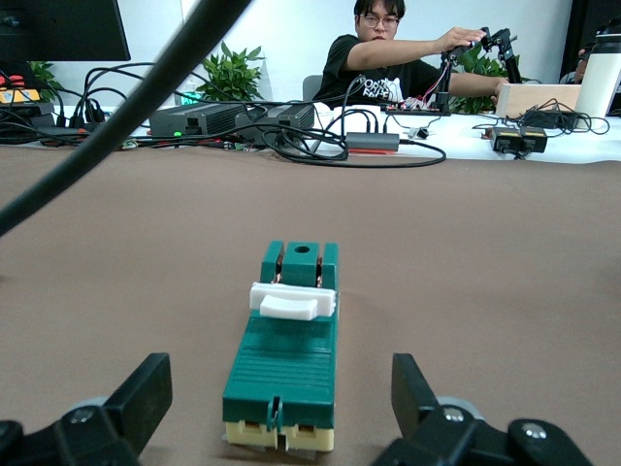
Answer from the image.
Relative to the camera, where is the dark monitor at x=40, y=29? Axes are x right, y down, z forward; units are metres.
[-0.548, -0.416, 0.750]
